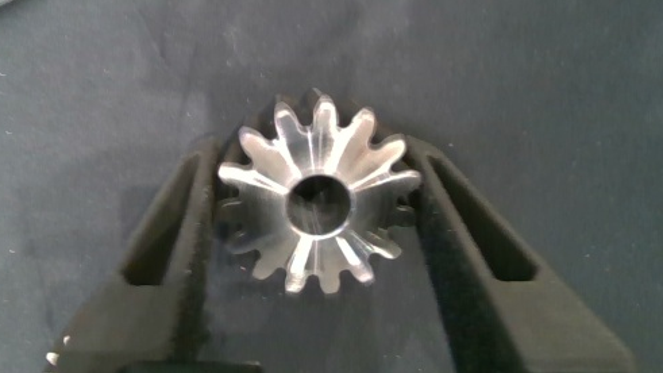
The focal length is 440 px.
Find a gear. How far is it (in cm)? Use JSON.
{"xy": [315, 204], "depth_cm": 11.5}
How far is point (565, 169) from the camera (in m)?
0.132
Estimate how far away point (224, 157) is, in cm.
11.6
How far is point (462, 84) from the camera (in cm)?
12.5
